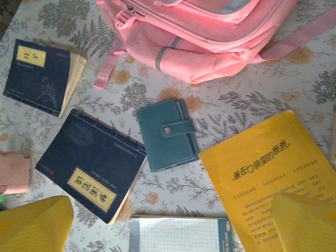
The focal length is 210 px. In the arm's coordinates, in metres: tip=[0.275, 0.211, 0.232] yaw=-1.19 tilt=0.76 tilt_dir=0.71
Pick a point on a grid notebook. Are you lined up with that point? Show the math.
Grid notebook: at (178, 236)
Where the gripper would land if it went straight down: (213, 189)
Offset right in the picture ≈ -0.054 m
Offset up in the picture ≈ -0.063 m
Picture right, in the arm's axes = (cos(yaw), sin(yaw)) = (cos(-1.19), sin(-1.19)) = (0.372, -0.928)
Picture up, in the arm's axes = (-sin(yaw), cos(yaw)) = (0.928, 0.372)
Move = offset right × picture right + offset up × picture up = -0.054 × (0.372, -0.928) + (-0.063) × (0.928, 0.372) = (-0.079, 0.027) m
Goal = tip + move = (0.275, 0.211) + (-0.079, 0.027) = (0.196, 0.238) m
Distance to move = √((-0.079)² + 0.027²) = 0.083 m
Lined up (within 0.02 m)? 0.083 ≥ 0.02, so no
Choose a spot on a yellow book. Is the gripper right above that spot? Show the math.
Yellow book: at (273, 167)
Where the gripper would land if it went straight down: (213, 189)
Offset right in the picture ≈ 0.079 m
Offset up in the picture ≈ 0.026 m
Picture right, in the arm's axes = (cos(yaw), sin(yaw)) = (cos(-1.19), sin(-1.19)) = (0.372, -0.928)
Picture up, in the arm's axes = (-sin(yaw), cos(yaw)) = (0.928, 0.372)
Move = offset right × picture right + offset up × picture up = 0.079 × (0.372, -0.928) + 0.026 × (0.928, 0.372) = (0.054, -0.064) m
Goal = tip + move = (0.275, 0.211) + (0.054, -0.064) = (0.329, 0.147) m
Distance to move = √(0.054² + (-0.064)²) = 0.084 m
Lined up (within 0.02 m)? 0.084 ≥ 0.02, so no
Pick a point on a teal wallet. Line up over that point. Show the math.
Teal wallet: at (168, 133)
Where the gripper would land if it went straight down: (213, 189)
Offset right in the picture ≈ -0.063 m
Offset up in the picture ≈ 0.082 m
Picture right, in the arm's axes = (cos(yaw), sin(yaw)) = (cos(-1.19), sin(-1.19)) = (0.372, -0.928)
Picture up, in the arm's axes = (-sin(yaw), cos(yaw)) = (0.928, 0.372)
Move = offset right × picture right + offset up × picture up = -0.063 × (0.372, -0.928) + 0.082 × (0.928, 0.372) = (0.053, 0.089) m
Goal = tip + move = (0.275, 0.211) + (0.053, 0.089) = (0.328, 0.300) m
Distance to move = √(0.053² + 0.089²) = 0.104 m
Already lined up (within 0.02 m)? 0.104 ≥ 0.02, so no
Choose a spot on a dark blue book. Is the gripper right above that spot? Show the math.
Dark blue book: at (89, 167)
Where the gripper would land if it went straight down: (213, 189)
Offset right in the picture ≈ -0.209 m
Offset up in the picture ≈ 0.037 m
Picture right, in the arm's axes = (cos(yaw), sin(yaw)) = (cos(-1.19), sin(-1.19)) = (0.372, -0.928)
Picture up, in the arm's axes = (-sin(yaw), cos(yaw)) = (0.928, 0.372)
Move = offset right × picture right + offset up × picture up = -0.209 × (0.372, -0.928) + 0.037 × (0.928, 0.372) = (-0.043, 0.208) m
Goal = tip + move = (0.275, 0.211) + (-0.043, 0.208) = (0.232, 0.419) m
Distance to move = √((-0.043)² + 0.208²) = 0.212 m
Lined up (within 0.02 m)? 0.212 ≥ 0.02, so no
